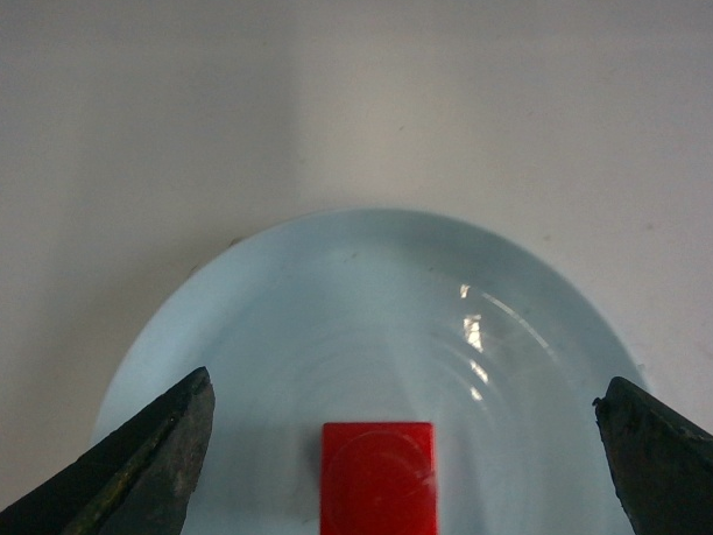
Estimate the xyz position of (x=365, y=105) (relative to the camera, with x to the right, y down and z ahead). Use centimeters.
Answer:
(0.4, -7.6, 21.9)

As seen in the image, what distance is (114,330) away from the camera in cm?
18.1

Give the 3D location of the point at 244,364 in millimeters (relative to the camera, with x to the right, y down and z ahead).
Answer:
(-42, 36, 172)

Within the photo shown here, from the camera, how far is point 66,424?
0.556ft

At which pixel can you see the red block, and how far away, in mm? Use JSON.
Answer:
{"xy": [379, 485], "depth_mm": 105}

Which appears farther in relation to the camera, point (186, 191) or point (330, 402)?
point (186, 191)

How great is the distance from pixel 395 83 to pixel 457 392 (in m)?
0.146

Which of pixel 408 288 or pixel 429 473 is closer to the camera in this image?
pixel 429 473

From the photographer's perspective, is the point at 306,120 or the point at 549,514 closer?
the point at 549,514

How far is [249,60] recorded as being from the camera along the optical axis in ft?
0.751

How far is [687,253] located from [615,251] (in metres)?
0.031

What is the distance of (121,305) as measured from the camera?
0.185 metres

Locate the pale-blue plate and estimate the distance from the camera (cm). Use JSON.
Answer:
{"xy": [368, 295], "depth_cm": 17.9}

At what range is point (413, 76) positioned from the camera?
0.737ft

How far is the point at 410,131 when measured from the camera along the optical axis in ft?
0.700

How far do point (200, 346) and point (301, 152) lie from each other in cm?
9.5

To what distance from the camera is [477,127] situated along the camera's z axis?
0.214m

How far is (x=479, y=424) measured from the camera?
0.161m

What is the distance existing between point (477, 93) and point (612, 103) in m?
0.065
